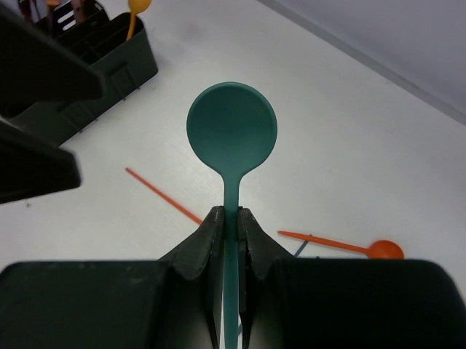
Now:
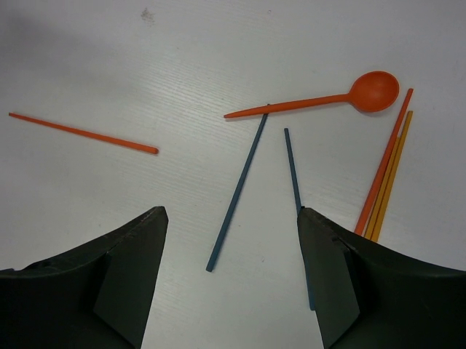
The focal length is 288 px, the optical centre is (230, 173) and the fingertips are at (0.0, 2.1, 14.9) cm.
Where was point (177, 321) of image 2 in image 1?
out of view
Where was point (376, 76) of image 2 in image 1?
[388, 244]
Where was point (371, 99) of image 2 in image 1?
[382, 258]
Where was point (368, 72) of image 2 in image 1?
[383, 239]
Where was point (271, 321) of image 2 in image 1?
out of view
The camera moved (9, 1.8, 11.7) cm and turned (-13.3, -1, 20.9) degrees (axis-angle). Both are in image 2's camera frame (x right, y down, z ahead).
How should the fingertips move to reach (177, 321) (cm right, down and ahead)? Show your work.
Match in image 1: out of view, so can't triangulate
Depth by eye ≈ 29.8 cm
Right of the camera ≈ -5.6 cm
Down from the camera ≈ 15.5 cm
From the fingertips = (right, down, depth) − fingertips = (-5.6, 15.5, 29.8) − (0.0, 2.1, 14.9) = (-5.6, 13.4, 14.9) cm
Between the fingers? no
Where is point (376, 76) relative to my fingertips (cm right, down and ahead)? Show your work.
Match in image 1: (388, 244)
Lens distortion: small
With the camera's turn undone = (388, 244) rotated by (13.3, 1, -20.9) degrees = (396, 116)
Shift in y = 116 − 76 = 40 px
Pixels from centre = 116 − 173 = -57 px
Depth = (focal length × move down − pixels from centre × move ahead) / shift = (288 × 1.8 − (-57) × 11.7) / 40 = (518.4 − (-666.9)) / 40 = 1185.3 / 40 = 29.6 cm
Right of the camera ≈ 15.2 cm
Down from the camera ≈ -10.0 cm
From the fingertips = (right, down, depth) − fingertips = (15.2, -10.0, 29.6) − (0.0, 2.1, 14.9) = (15.2, -12.1, 14.7) cm
Between the fingers? no
